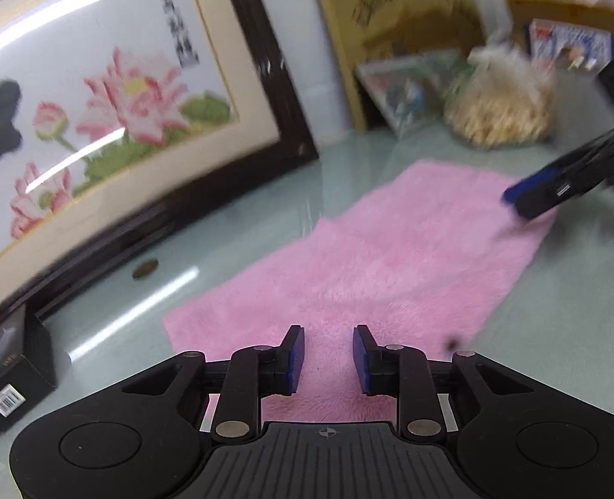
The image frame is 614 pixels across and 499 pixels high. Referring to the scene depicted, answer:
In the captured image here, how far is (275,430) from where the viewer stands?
0.193 ft

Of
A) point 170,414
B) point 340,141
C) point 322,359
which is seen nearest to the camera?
point 170,414

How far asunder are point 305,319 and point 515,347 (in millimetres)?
137

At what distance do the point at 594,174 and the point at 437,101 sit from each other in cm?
44.6

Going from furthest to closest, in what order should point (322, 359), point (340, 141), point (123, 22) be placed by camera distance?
point (340, 141) > point (123, 22) > point (322, 359)

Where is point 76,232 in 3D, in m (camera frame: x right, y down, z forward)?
(-0.265, -0.021, 0.305)

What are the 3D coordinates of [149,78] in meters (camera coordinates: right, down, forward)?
(-0.187, -0.200, 0.312)

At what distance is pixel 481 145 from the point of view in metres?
0.39

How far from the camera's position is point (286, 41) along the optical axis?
0.43 meters

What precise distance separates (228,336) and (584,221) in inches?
13.04

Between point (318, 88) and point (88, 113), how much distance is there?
1.182ft

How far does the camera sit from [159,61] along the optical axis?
1.023ft

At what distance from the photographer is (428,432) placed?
57 millimetres

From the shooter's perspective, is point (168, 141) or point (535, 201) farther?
point (168, 141)

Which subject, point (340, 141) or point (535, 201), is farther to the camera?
point (340, 141)

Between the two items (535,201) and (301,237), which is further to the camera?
(301,237)

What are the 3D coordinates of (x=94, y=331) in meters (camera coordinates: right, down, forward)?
(-0.213, 0.079, 0.267)

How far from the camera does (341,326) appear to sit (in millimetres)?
194

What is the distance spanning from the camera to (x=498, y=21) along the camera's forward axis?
0.67 m

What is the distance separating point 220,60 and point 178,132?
0.11m

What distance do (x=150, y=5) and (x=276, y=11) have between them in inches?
7.98

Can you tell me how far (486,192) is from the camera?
27.4 centimetres

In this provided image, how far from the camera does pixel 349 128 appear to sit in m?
0.54
